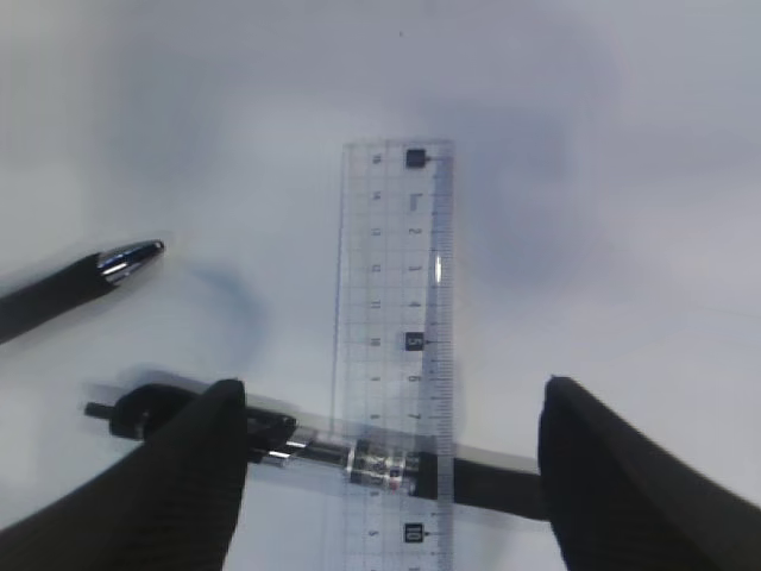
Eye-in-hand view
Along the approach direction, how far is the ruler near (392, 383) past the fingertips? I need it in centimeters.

3.9 cm

